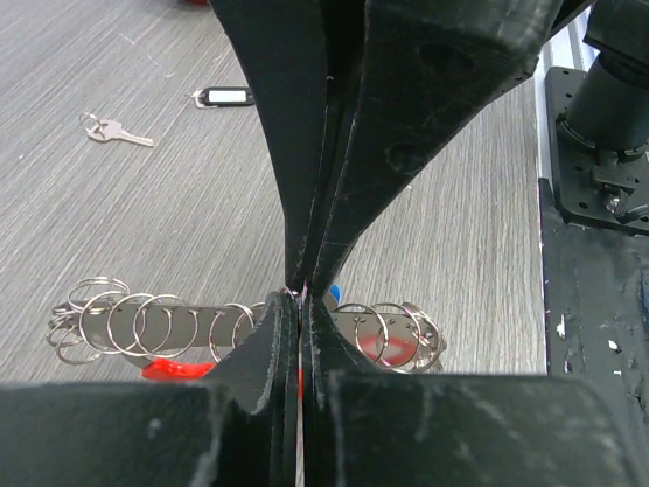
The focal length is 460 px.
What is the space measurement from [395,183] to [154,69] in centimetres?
37.1

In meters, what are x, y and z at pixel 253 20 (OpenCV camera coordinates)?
(-0.011, -0.035, 0.072)

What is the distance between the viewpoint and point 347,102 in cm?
8.9

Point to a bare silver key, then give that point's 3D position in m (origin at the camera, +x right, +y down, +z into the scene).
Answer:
(116, 131), at (-0.159, -0.086, 0.345)

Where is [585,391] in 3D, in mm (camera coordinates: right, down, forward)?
(20, 11, 35)

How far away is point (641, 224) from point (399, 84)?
315 millimetres

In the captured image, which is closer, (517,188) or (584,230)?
(584,230)

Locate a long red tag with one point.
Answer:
[168, 370]

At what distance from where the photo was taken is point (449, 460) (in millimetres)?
31

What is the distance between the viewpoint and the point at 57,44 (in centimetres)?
41.7

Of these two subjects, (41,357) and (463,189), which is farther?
(463,189)

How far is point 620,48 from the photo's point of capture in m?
0.300

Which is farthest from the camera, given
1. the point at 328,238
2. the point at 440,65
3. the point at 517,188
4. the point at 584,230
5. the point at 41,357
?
the point at 517,188

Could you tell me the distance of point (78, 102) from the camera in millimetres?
365

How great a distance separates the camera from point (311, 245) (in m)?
0.133

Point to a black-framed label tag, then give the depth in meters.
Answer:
(224, 95), 0.378 meters

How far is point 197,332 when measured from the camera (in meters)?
0.164

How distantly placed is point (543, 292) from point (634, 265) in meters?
0.069

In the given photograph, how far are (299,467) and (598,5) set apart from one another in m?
0.326

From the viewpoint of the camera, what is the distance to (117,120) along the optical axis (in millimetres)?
354
